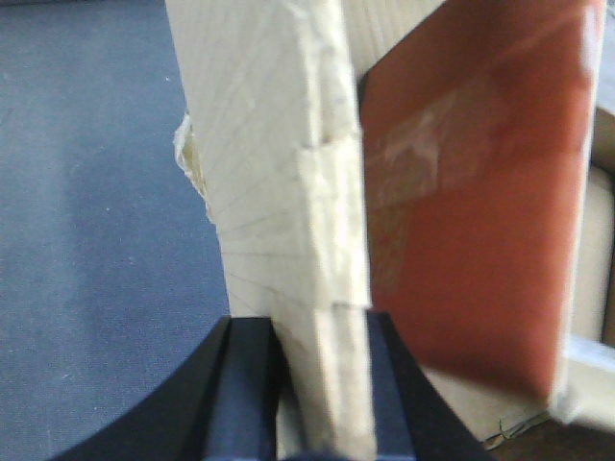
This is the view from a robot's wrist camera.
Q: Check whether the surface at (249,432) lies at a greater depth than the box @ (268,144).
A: No.
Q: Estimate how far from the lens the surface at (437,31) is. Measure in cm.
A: 19.0 cm from the camera.
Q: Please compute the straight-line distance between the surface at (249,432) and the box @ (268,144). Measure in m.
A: Around 0.055 m, point to point.
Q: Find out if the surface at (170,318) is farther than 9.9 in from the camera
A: Yes.
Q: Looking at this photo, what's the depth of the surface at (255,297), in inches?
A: 5.2 in from the camera.
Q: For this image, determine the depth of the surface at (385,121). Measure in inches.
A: 8.6 in from the camera.
